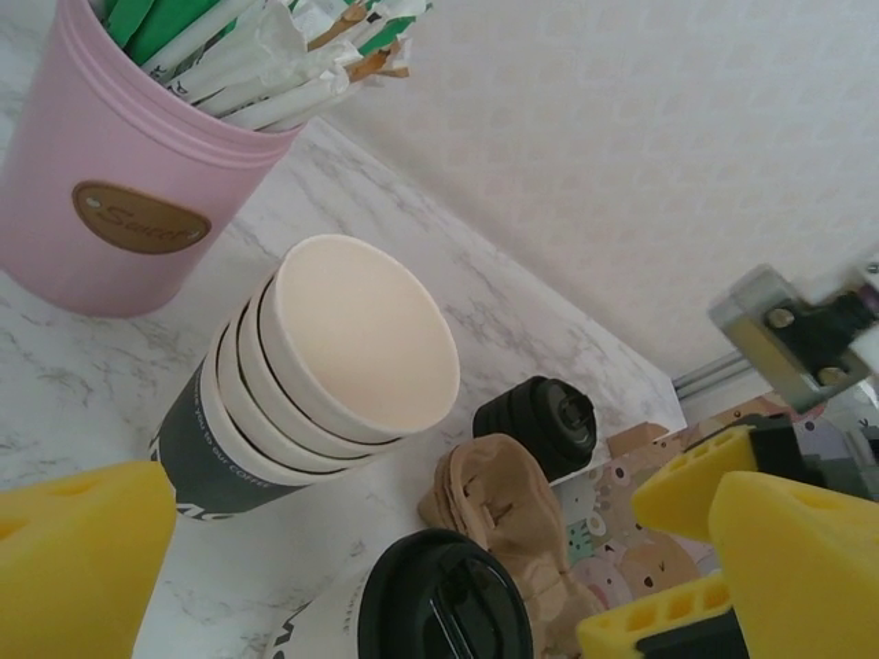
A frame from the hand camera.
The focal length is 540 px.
If a zoomed-in crop is centered on the short black cylinder at <543, 423> and I want it on the cream cups instead, which way do I slide the crop, right or left?
=> Left.
If the gripper drifted off the cream cups and ended up over the short black cylinder at <543, 423>, which way did it drift, right or left?
=> Right.
If you read the image row by row starting at the bottom edge, which of the cream cups or the coffee lid comes up first?
=> The coffee lid.
